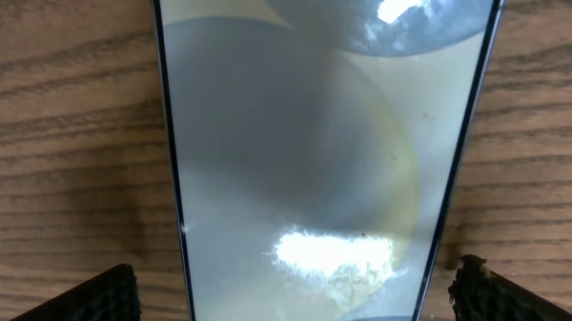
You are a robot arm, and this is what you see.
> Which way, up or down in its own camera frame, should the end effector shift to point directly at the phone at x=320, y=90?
up
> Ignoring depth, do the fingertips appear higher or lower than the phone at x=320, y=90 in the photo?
lower
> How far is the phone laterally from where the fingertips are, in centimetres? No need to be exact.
right by 1
